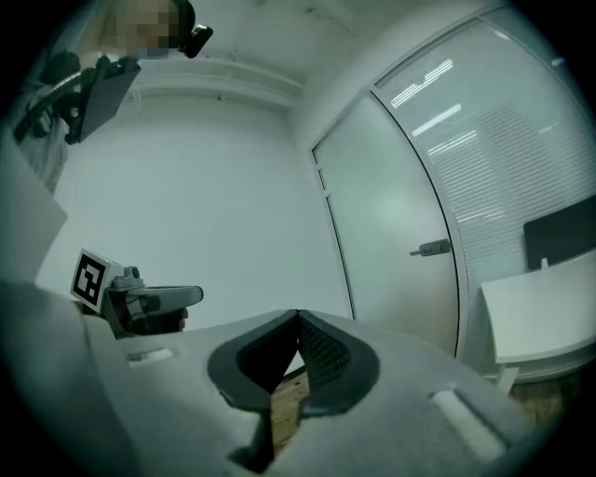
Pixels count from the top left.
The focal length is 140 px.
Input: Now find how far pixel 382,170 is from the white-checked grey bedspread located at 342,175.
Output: This photo doesn't show any white-checked grey bedspread.
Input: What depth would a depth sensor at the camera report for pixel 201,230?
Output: 100.0 cm
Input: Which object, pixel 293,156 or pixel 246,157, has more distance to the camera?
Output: Pixel 293,156
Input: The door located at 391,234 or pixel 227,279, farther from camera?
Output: Pixel 227,279
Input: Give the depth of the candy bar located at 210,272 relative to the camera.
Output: I don't see the candy bar anywhere in the frame.
